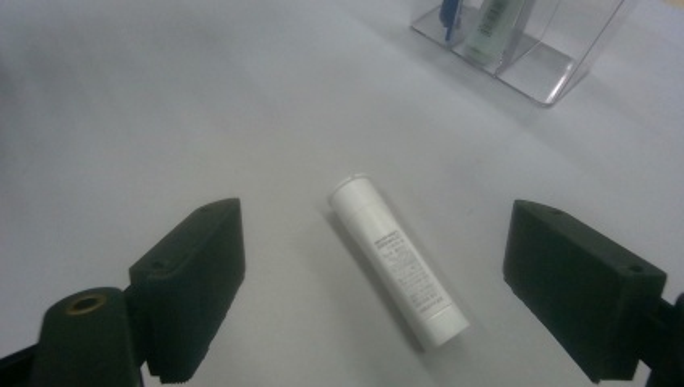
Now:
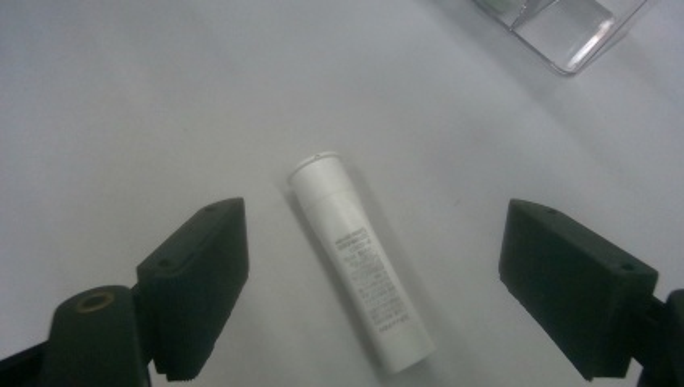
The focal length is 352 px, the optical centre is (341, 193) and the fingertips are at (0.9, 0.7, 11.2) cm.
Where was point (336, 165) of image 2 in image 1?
[367, 184]
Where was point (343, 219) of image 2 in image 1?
[379, 225]
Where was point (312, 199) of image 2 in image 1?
[350, 212]
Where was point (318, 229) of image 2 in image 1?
[358, 235]
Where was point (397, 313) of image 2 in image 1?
[433, 296]
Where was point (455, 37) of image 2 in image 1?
[450, 85]
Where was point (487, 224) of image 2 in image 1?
[499, 227]
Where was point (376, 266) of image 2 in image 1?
[411, 260]
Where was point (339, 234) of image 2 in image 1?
[377, 236]
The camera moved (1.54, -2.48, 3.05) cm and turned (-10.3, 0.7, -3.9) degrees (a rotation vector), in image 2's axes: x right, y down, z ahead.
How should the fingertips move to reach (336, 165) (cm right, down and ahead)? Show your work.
In image 1: (367, 184)
Lens distortion: small
Without the rotation = (367, 184) rotated by (10.3, -0.7, 3.9) degrees = (366, 121)
Shift in y = 121 - 165 = -44 px
Pixels from centre = 121 - 193 = -72 px
Depth = (focal length * move down - pixels from centre * move ahead) / shift = (352 * (-2.48) - (-72) * 3.05) / (-44) = (-872.96 - (-219.6)) / (-44) = -653.36 / (-44) = 14.8 cm
Right of the camera = (x - centre x) * depth / focal length = (336 - 341) * 14.8 / 352 = -0.2 cm
Down from the camera = (y - centre y) * depth / focal length = (165 - 193) * 14.8 / 352 = -1.2 cm
Offset = (right, down, depth) - fingertips = (-0.2, -1.2, 14.8) - (0.9, 0.7, 11.2) = (-1.1, -1.9, 3.6) cm
Would the fingertips close on that exact spot? no
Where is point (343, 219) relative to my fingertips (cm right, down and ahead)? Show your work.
In image 1: (379, 225)
Lens distortion: small
Without the rotation = (379, 225) rotated by (10.3, -0.7, 3.9) degrees = (375, 164)
Shift in y = 164 - 219 = -55 px
Pixels from centre = 164 - 193 = -29 px
Depth = (focal length * move down - pixels from centre * move ahead) / shift = (352 * (-2.48) - (-29) * 3.05) / (-55) = (-872.96 - (-88.45)) / (-55) = -784.51 / (-55) = 14.3 cm
Right of the camera = (x - centre x) * depth / focal length = (343 - 341) * 14.3 / 352 = 0.1 cm
Down from the camera = (y - centre y) * depth / focal length = (219 - 193) * 14.3 / 352 = 1.1 cm
Offset = (right, down, depth) - fingertips = (0.1, 1.1, 14.3) - (0.9, 0.7, 11.2) = (-0.8, 0.4, 3.1) cm
Would the fingertips close on that exact spot? no
